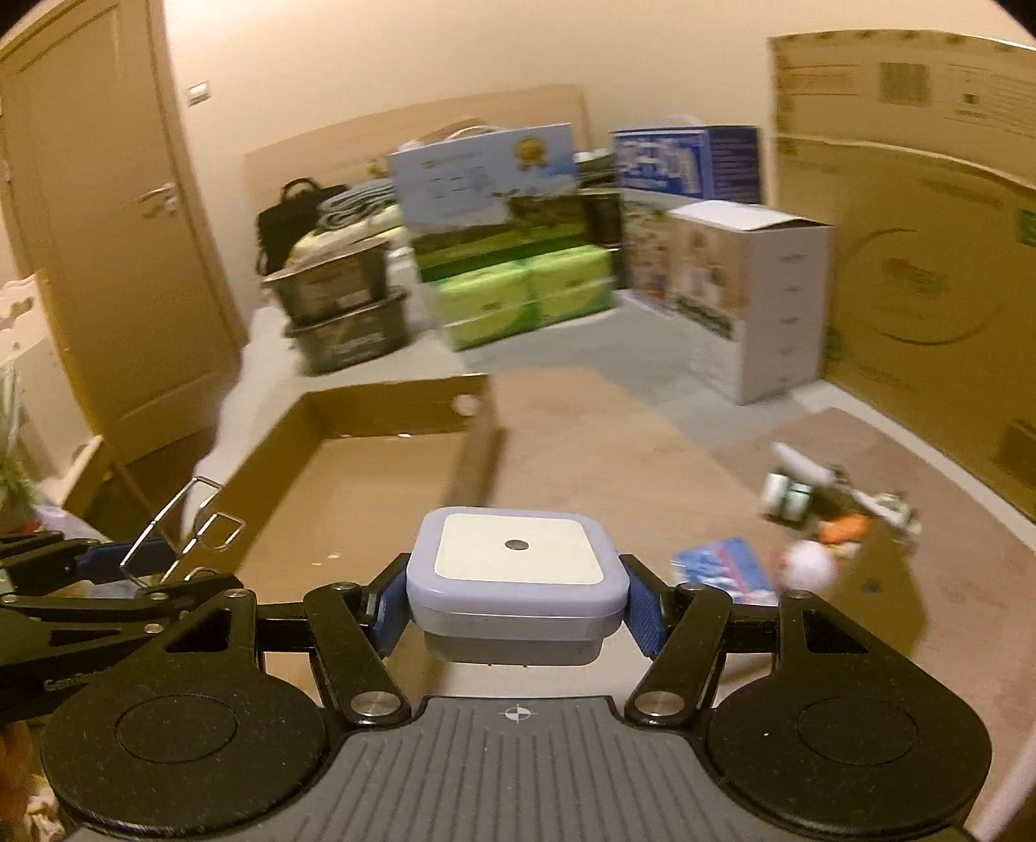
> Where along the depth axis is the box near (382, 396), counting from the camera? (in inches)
19.2
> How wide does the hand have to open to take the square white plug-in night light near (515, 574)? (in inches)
2.0
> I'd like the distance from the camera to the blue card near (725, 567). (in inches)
10.8
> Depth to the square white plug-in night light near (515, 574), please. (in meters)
0.110
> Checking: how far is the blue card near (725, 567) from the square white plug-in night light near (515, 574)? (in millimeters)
213
